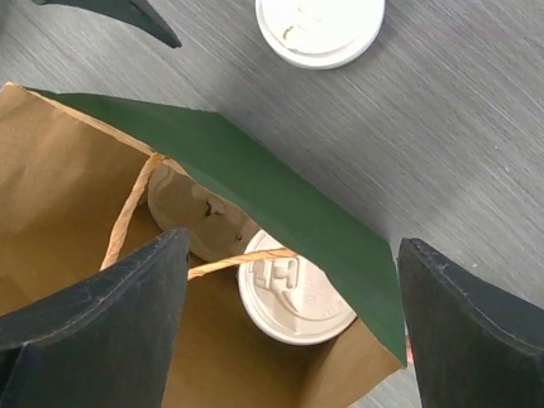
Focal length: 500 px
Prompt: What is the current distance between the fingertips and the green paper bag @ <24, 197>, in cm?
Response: around 20.7 cm

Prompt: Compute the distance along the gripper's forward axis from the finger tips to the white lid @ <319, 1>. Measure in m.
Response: around 0.231 m

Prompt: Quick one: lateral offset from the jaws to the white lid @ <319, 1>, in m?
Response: 0.015 m to the right

